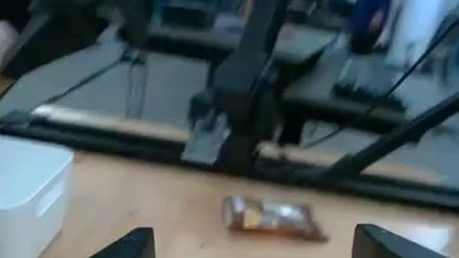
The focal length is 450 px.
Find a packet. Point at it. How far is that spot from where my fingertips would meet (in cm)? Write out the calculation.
Where the fingertips would meet: at (250, 240), depth ≈ 11.0 cm
Packet: at (250, 214), depth ≈ 51.8 cm
Ahead = object depth − fingertip depth = 51.8 − 11.0 = 40.8 cm
Right of the fingertips ≈ 3.8 cm
Down from the fingertips ≈ 4.2 cm
Straight-line distance = √(ahead² + right² + down²) = √(40.8² + 3.8² + 4.2²) = 41.2 cm
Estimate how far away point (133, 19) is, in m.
0.33
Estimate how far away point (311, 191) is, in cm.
64.9
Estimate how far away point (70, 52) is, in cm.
35.5
